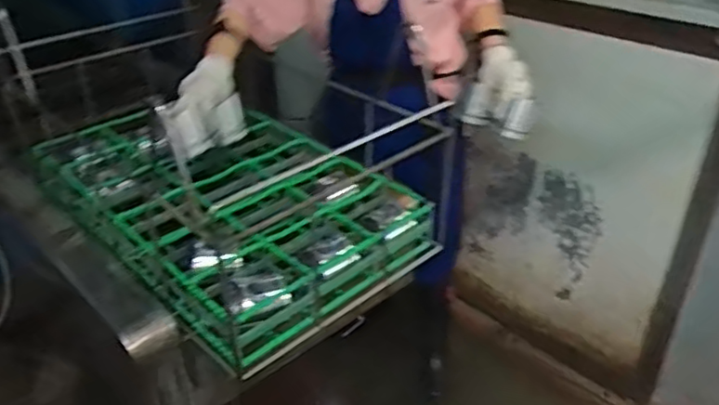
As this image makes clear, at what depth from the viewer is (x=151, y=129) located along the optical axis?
4.967 feet

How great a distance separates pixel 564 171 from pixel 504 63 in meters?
0.420

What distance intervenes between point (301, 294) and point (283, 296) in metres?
0.031

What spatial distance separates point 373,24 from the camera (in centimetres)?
135.5

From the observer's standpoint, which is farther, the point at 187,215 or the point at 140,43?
the point at 140,43

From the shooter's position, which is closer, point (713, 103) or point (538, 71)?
point (713, 103)

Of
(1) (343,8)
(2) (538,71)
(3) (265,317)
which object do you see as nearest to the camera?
(3) (265,317)

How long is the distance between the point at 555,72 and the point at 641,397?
0.901m

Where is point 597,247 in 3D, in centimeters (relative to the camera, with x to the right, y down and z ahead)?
(62.9, 11.9, 163.7)

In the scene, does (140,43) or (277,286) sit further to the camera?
(140,43)

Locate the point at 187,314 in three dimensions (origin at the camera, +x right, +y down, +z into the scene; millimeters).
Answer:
(-297, 193, 1069)

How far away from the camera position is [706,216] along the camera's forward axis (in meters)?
1.431

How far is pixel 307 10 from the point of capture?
52.40 inches

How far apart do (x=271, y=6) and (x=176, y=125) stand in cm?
35.5

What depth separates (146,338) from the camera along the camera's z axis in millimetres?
1039

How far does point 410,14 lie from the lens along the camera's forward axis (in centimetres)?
127.0

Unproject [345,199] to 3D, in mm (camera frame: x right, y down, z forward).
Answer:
(-29, -7, 1244)

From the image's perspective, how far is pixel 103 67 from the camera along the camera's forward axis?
7.280 ft

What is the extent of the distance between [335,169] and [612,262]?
806 mm

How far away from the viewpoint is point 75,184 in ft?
4.390

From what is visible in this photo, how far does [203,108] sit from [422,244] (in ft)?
1.618

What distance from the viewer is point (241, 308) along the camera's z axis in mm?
1003

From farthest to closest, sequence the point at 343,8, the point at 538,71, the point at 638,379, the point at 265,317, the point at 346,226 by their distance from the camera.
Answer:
the point at 638,379
the point at 538,71
the point at 343,8
the point at 346,226
the point at 265,317
